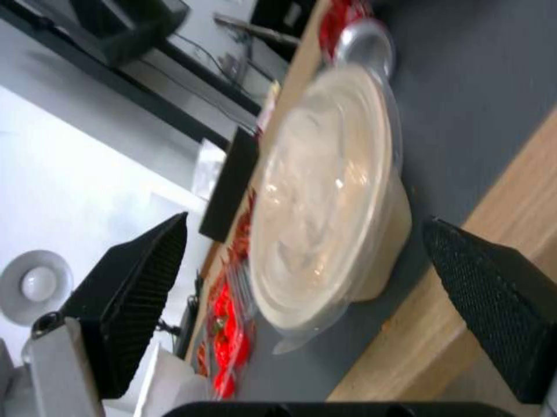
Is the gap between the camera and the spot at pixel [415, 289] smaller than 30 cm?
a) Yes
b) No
a
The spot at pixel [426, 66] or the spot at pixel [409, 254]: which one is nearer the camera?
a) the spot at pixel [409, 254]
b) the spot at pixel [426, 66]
a
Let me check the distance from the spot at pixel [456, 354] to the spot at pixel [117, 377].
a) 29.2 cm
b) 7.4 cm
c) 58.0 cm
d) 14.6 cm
d
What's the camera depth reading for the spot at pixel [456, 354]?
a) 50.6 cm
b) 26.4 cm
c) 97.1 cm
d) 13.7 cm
d
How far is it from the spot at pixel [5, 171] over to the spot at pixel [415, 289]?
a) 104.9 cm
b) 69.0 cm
a
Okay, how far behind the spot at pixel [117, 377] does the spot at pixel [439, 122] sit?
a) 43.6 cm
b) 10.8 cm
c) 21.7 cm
b
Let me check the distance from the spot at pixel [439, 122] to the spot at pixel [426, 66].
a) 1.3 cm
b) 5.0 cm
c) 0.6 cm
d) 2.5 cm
b
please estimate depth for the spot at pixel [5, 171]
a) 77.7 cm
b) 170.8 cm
a
